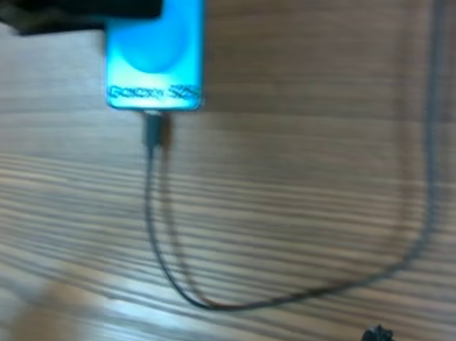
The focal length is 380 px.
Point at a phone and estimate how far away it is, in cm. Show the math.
Position in the image: (156, 45)
Endpoints: (106, 55), (202, 55)
Apparent size = 202 - 106 = 96 px
Real size ≈ 7.0 cm
Depth = focal length × real size / apparent size = 380 × 7.0 / 96 = 27.7 cm
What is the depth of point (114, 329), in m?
0.344
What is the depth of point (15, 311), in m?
0.388
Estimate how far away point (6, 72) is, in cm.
34.1
